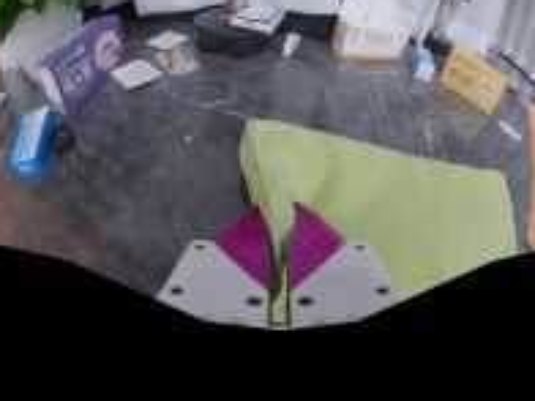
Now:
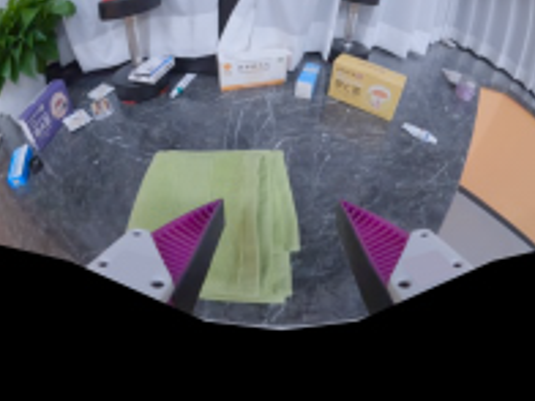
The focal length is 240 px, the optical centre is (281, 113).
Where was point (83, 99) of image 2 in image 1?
[139, 48]
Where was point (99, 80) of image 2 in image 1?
[161, 27]
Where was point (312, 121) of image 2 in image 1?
[440, 105]
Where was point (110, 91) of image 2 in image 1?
[184, 40]
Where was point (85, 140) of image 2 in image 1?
[158, 103]
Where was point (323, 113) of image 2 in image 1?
[444, 98]
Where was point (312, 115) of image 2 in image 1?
[438, 100]
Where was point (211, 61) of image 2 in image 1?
[325, 22]
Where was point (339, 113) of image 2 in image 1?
[455, 100]
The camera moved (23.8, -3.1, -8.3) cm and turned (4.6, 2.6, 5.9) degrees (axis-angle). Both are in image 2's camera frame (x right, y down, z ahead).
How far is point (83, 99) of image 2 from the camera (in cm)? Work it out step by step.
Same point in image 1: (139, 48)
Lens distortion: too large to triangulate
Estimated depth ≈ 49.4 cm
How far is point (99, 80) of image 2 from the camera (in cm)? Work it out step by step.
Same point in image 1: (161, 27)
Lens distortion: too large to triangulate
Estimated depth ≈ 58.1 cm
